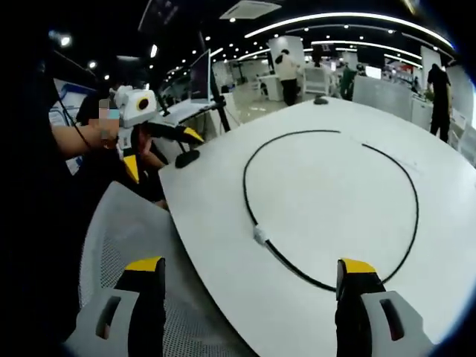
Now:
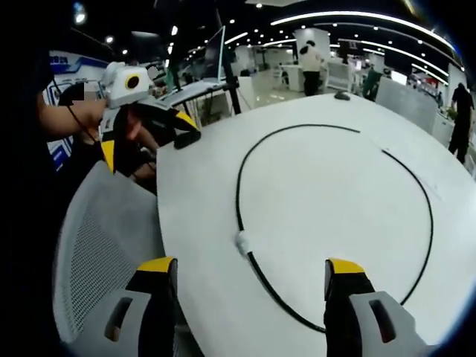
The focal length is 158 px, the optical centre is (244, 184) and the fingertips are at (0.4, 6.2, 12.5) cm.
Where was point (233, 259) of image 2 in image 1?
[252, 249]
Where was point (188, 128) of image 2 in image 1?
[196, 142]
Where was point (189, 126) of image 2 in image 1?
[196, 141]
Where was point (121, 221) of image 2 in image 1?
[141, 235]
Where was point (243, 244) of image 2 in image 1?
[260, 234]
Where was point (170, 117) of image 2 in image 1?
[178, 133]
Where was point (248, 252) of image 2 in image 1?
[265, 240]
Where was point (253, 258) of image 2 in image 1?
[271, 244]
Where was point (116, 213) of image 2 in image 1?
[136, 228]
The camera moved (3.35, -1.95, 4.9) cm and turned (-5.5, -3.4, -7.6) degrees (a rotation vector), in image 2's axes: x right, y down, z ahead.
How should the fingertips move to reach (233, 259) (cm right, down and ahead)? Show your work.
In image 1: (252, 249)
Lens distortion: small
Without the rotation = (252, 249) rotated by (5.5, 3.4, 7.6) degrees = (254, 233)
Shift in y = 233 - 259 = -26 px
Pixels from centre = 233 - 184 = 49 px
Depth = (focal length * move down - pixels from centre * move ahead) / shift = (158 * (-1.95) - 49 * 4.9) / (-26) = (-308.1 - 240.1) / (-26) = -548.2 / (-26) = 21.1 cm
Right of the camera ≈ -1.6 cm
Down from the camera ≈ 10.8 cm
Offset = (right, down, depth) - fingertips = (-1.6, 10.8, 21.1) - (0.4, 6.2, 12.5) = (-2.0, 4.6, 8.6) cm
Is that point where the fingertips would close? no
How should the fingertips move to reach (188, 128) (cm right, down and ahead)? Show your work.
In image 1: (196, 142)
Lens distortion: too large to triangulate
Estimated depth ≈ 26.7 cm
Right of the camera ≈ -10.5 cm
Down from the camera ≈ -10.5 cm
Offset = (right, down, depth) - fingertips = (-10.5, -10.5, 26.7) - (0.4, 6.2, 12.5) = (-10.9, -16.7, 14.2) cm
Is that point where the fingertips would close? no
